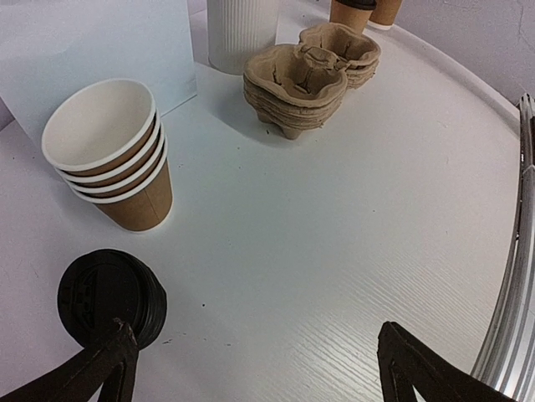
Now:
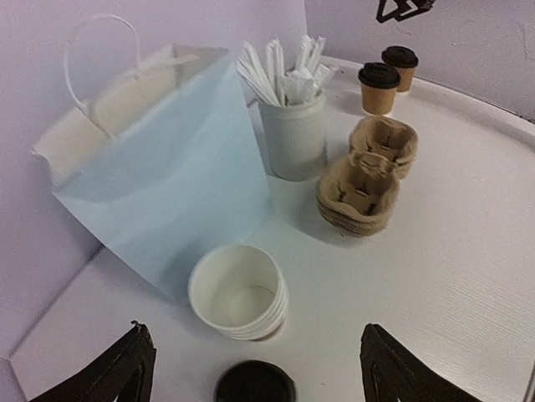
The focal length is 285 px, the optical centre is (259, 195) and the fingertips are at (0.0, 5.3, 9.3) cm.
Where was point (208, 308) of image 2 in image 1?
[67, 158]
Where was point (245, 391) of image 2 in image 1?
[94, 286]
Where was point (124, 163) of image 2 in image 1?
out of view
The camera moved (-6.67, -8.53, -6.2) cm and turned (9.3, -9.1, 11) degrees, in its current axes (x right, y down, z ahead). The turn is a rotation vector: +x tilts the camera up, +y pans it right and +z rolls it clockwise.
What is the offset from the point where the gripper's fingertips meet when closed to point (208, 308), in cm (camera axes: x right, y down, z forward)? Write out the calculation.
In image 1: (67, 158)
Lens distortion: too large to triangulate
Estimated depth ≈ 27.2 cm
Right of the camera ≈ -5.2 cm
Down from the camera ≈ 11.5 cm
Offset = (right, down, depth) - fingertips = (-5.2, 11.5, 27.2) - (0.0, 5.3, 9.3) = (-5.2, 6.2, 17.9) cm
Between the fingers? no
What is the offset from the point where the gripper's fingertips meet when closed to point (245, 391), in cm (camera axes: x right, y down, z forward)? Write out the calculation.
In image 1: (94, 286)
Lens distortion: too large to triangulate
Estimated depth ≈ 25.8 cm
Right of the camera ≈ -1.6 cm
Down from the camera ≈ 21.1 cm
Offset = (right, down, depth) - fingertips = (-1.6, 21.1, 25.8) - (0.0, 5.3, 9.3) = (-1.6, 15.8, 16.5) cm
Between the fingers? no
